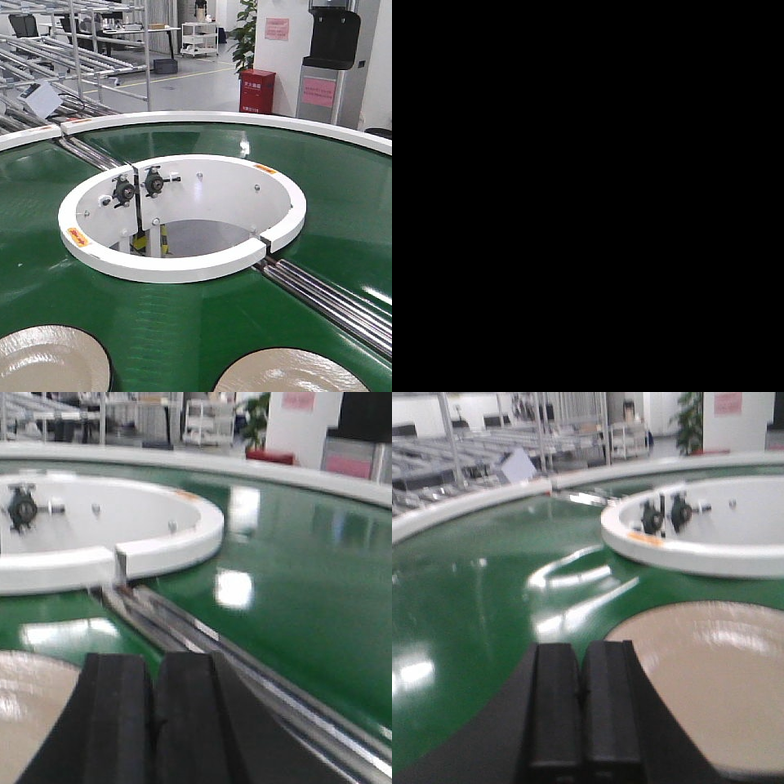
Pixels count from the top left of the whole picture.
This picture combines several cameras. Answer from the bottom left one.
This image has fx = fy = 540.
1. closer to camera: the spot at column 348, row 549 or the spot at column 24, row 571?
the spot at column 24, row 571
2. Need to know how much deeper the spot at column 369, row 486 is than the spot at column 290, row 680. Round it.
approximately 79 centimeters
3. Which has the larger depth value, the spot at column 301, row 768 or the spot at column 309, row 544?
the spot at column 309, row 544
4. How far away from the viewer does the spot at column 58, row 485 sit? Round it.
approximately 109 centimeters
